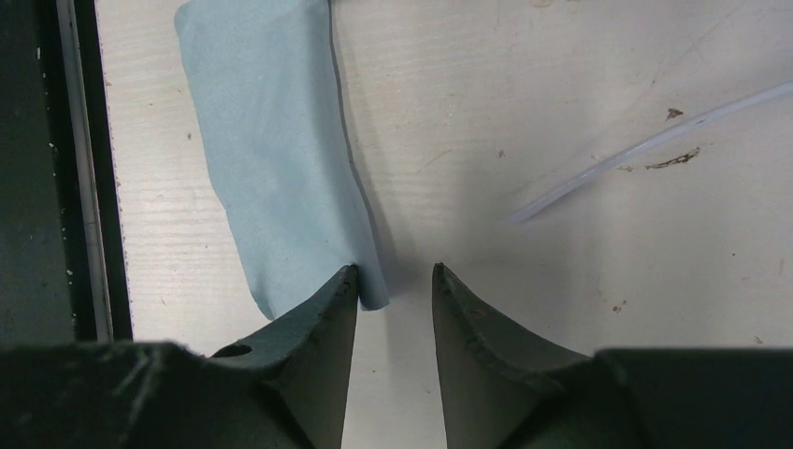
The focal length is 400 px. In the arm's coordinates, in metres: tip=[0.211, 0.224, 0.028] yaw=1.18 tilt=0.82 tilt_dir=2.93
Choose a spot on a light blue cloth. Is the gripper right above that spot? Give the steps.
Light blue cloth: pixel (254, 42)
Spot straight below the gripper: (400, 269)
Offset right in the picture ≈ -0.060 m
Offset up in the picture ≈ 0.093 m
Picture right, in the arm's axes = (cos(yaw), sin(yaw)) = (cos(1.18), sin(1.18)) = (0.381, 0.925)
Picture up, in the arm's axes = (-sin(yaw), cos(yaw)) = (-0.925, 0.381)
Move = offset right × picture right + offset up × picture up = -0.060 × (0.381, 0.925) + 0.093 × (-0.925, 0.381) = (-0.109, -0.020) m
New position = tip + move = (0.211, 0.224) + (-0.109, -0.020) = (0.102, 0.204) m
Distance to move = √((-0.109)² + (-0.020)²) = 0.111 m
Lined up (within 0.02 m)? 0.111 ≥ 0.02, so no
